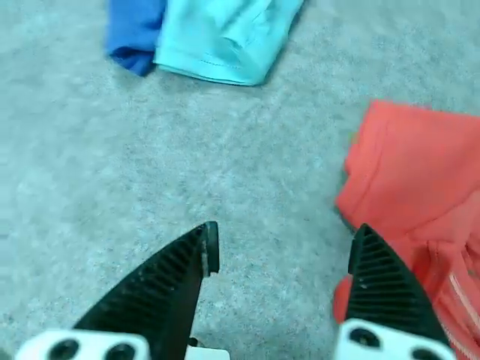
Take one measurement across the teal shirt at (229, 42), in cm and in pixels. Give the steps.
True span ~ 9.6 cm
Opposite edges: (157, 42), (284, 42)
Apparent span = 284 - 157 = 127 px
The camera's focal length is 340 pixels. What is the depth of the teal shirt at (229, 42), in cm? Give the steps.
Distance from the camera = focal length * true span / apparent span = 340 * 9.6 / 127 = 25.7 cm
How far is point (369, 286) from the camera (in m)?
0.093
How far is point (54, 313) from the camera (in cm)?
26.7
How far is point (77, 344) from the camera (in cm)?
7.3
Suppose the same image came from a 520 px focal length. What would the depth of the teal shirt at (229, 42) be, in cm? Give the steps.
Distance from the camera = focal length * true span / apparent span = 520 * 9.6 / 127 = 39.3 cm
